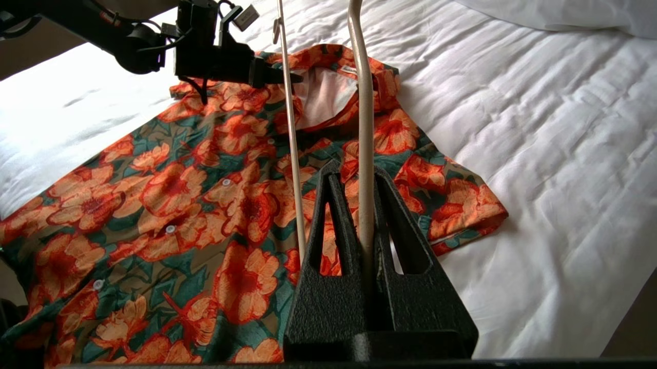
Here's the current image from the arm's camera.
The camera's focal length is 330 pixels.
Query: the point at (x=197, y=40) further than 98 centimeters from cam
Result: No.
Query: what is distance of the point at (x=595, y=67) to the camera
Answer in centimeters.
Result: About 62.0 centimeters.
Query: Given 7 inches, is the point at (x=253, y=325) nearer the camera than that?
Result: No.
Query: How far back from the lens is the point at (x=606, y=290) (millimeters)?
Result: About 394 millimeters.
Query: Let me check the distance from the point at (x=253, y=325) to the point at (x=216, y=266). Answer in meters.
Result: About 0.097 meters.
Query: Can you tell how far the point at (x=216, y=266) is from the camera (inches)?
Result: About 17.0 inches.
